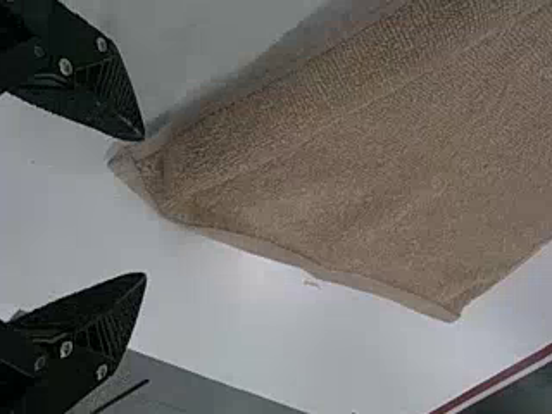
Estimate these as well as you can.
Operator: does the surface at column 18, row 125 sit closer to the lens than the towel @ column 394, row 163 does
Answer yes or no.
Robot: yes
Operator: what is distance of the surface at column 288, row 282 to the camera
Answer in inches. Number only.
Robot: 11.3
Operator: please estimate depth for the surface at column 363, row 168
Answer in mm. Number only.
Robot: 239
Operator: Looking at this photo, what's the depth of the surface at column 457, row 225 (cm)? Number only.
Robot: 28.2
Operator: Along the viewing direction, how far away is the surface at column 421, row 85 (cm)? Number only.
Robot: 21.1
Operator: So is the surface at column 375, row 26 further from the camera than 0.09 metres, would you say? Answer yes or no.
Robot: yes
